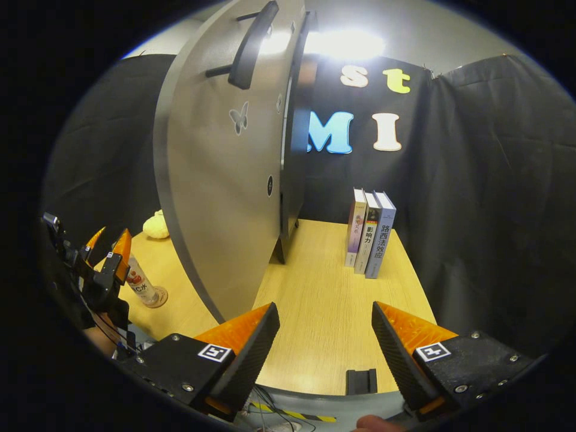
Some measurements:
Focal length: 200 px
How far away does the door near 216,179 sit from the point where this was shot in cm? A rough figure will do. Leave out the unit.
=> 18
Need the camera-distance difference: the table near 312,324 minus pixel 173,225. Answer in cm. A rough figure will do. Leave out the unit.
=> 22
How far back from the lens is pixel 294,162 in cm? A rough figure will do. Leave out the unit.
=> 49
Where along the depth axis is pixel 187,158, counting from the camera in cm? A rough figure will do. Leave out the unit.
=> 13
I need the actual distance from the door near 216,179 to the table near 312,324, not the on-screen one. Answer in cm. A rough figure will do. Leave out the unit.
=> 37
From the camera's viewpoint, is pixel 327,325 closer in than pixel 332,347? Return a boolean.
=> false
